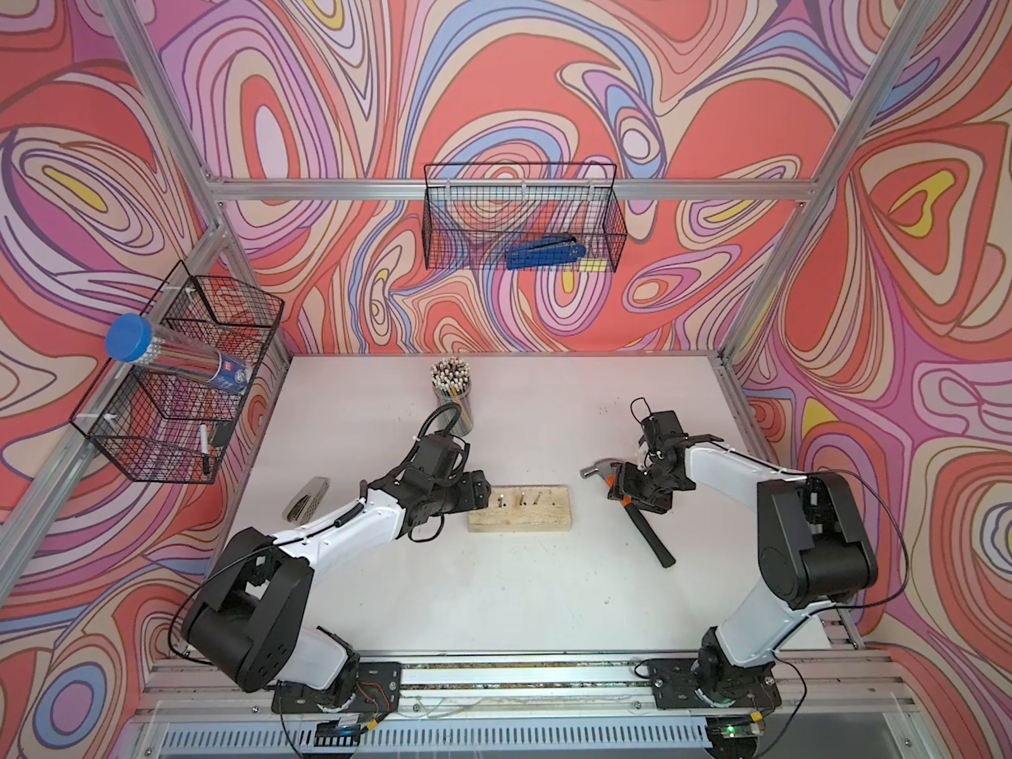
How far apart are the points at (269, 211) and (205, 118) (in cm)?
18.0
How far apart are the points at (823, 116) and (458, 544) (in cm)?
103.8
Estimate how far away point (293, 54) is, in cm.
76.5
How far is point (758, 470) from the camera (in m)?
0.565
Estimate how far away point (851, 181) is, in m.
0.858
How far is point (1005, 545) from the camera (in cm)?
60.0
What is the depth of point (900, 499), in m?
0.746
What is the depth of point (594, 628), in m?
0.811
